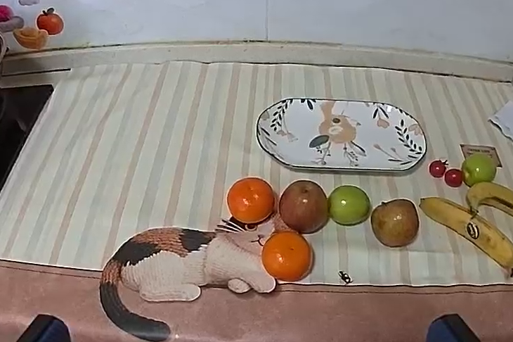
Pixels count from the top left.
Question: In a largest-first ranking, would it be wrong to place the floral plate near (x=308, y=134) behind the orange fruit near (x=249, y=197)?
Answer: Yes

Question: Which of the floral plate near (x=308, y=134) or the orange fruit near (x=249, y=197) would a compact lightbox more easily hold for photographing?
Answer: The orange fruit

Question: Would pulling the large yellow banana near (x=448, y=212) toward the orange fruit near (x=249, y=197) mean dragging it to the right in the image?
Answer: No

Question: If a person has spotted the orange fruit near (x=249, y=197), is looking rightward in the picture the right advice for finding the large yellow banana near (x=448, y=212)?
Answer: Yes

